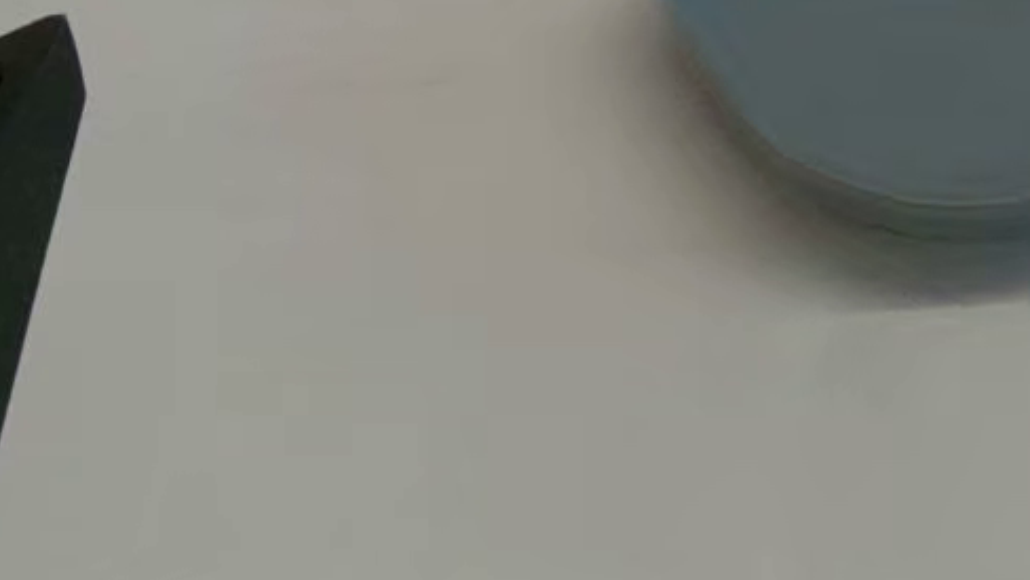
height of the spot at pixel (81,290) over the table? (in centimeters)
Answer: 0.0
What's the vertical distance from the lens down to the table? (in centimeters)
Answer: 20.6
